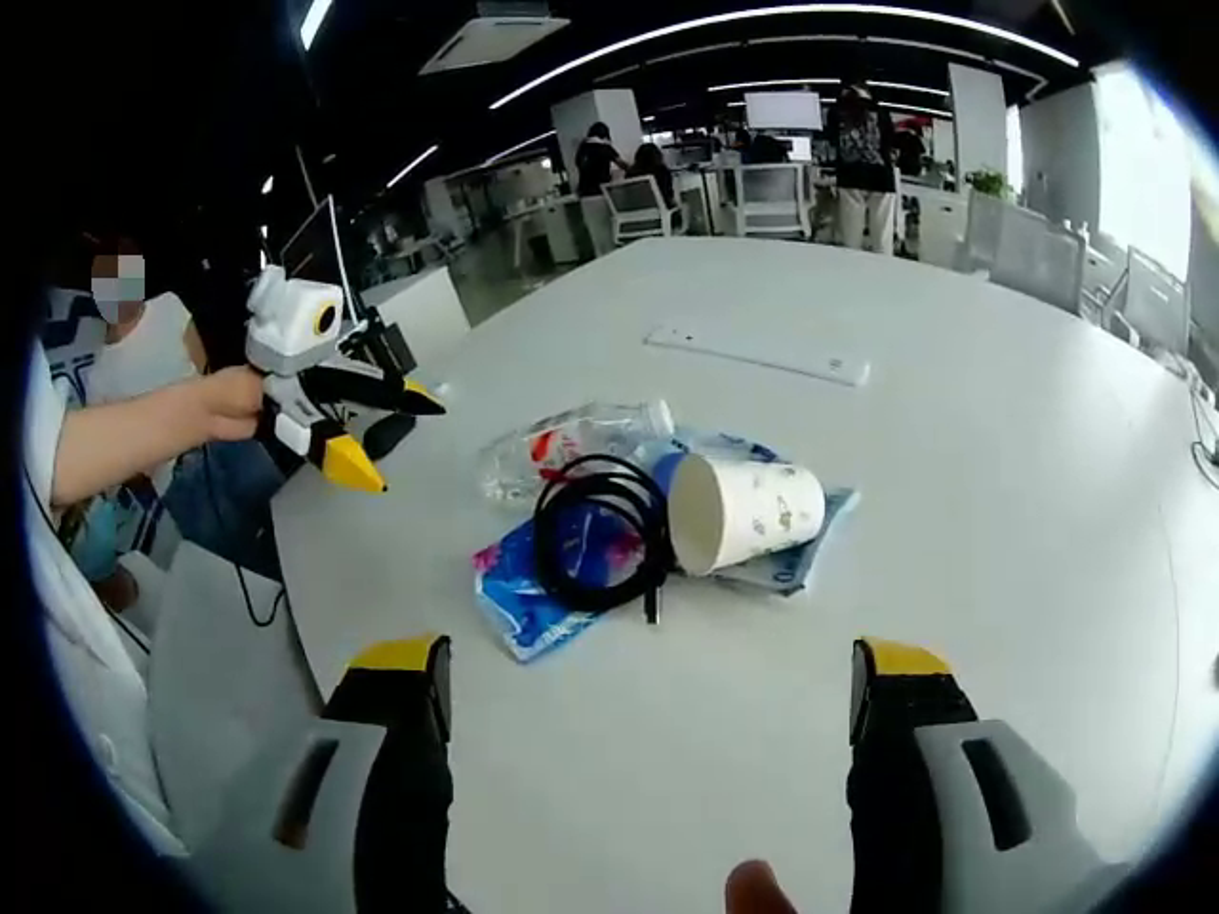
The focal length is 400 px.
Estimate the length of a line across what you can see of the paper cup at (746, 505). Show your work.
Actual size ≈ 5.4 cm
Edge pixels: (746, 461), (746, 558)
Size in pixels = 558 - 461 = 97 px
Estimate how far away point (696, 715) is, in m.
0.200
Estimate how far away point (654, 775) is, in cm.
17.7
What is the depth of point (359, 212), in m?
3.236
